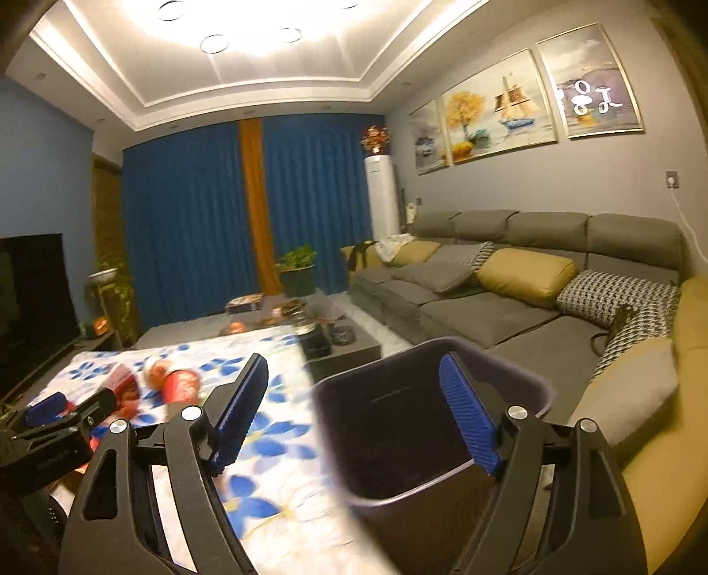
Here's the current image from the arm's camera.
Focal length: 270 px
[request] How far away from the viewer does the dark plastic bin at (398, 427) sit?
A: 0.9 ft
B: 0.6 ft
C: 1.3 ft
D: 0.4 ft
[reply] C
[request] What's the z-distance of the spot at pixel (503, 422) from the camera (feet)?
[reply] 0.2 ft
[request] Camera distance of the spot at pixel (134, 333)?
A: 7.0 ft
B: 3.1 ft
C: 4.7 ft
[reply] A
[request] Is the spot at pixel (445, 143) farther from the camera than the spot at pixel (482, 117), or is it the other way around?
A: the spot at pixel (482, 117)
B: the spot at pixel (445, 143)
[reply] B
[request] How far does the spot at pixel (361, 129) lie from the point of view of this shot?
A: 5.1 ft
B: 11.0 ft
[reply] B
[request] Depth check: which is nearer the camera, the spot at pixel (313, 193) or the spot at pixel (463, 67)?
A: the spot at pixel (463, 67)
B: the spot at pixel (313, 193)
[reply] A
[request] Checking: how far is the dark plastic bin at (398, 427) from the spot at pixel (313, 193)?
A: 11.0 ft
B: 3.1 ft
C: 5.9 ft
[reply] A
